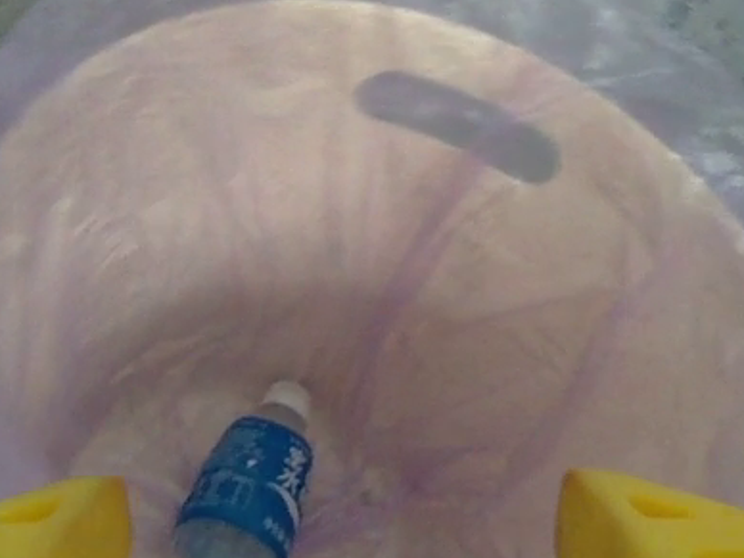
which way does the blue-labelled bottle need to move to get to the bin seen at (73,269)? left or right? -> left
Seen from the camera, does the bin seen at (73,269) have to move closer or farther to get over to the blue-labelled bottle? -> farther
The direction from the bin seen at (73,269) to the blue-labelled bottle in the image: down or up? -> down
